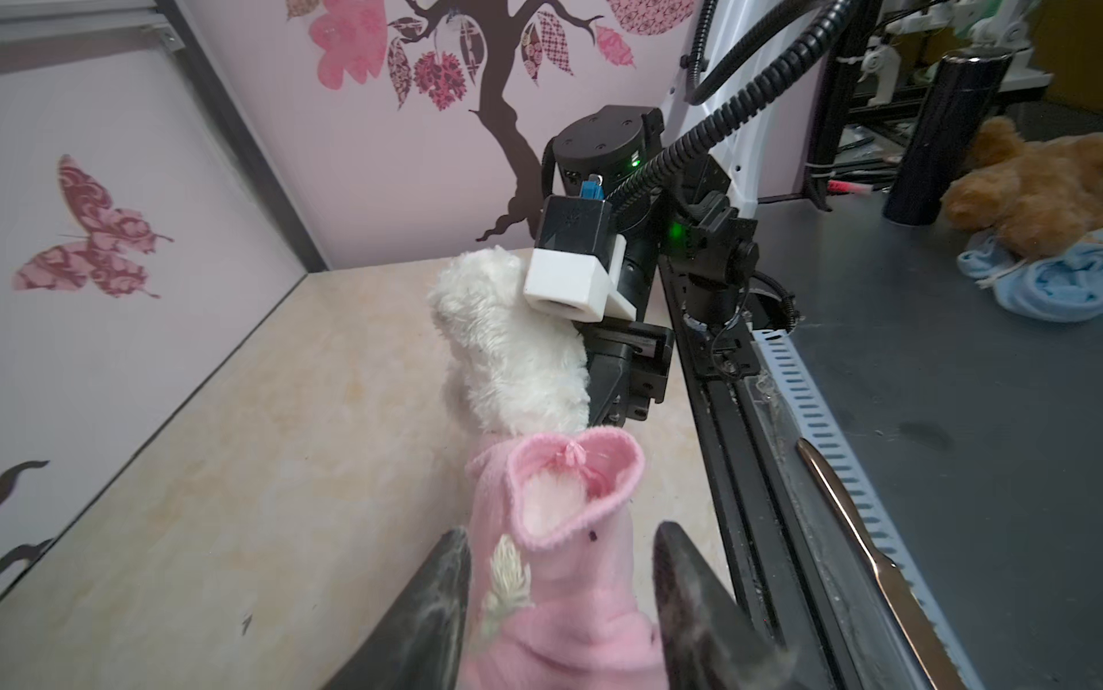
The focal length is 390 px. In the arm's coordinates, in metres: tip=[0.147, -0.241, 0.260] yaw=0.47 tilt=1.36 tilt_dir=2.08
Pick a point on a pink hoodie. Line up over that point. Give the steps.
Pink hoodie: pixel (569, 626)
Going straight down, the gripper lands at: (580, 610)
Error right in the picture ≈ -0.004 m
Error up in the picture ≈ -0.003 m
Picture right, in the arm's axes = (cos(yaw), sin(yaw)) = (cos(0.47), sin(0.47)) = (0.892, 0.453)
Picture up, in the arm's axes = (-sin(yaw), cos(yaw)) = (-0.453, 0.892)
Move = error right × picture right + error up × picture up = -0.004 × (0.892, 0.453) + (-0.003) × (-0.453, 0.892) = (-0.002, -0.004) m
New position = tip + move = (0.147, -0.241) + (-0.002, -0.004) = (0.145, -0.245) m
Distance to move = √((-0.002)² + (-0.004)²) = 0.004 m
Lined up already (within 0.02 m)? 0.004 < 0.02, so yes
